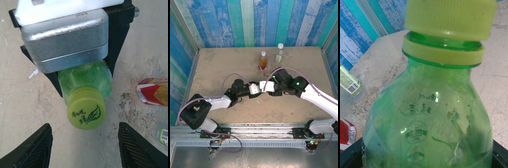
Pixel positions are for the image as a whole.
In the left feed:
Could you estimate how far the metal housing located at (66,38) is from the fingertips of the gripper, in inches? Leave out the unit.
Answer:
2.5
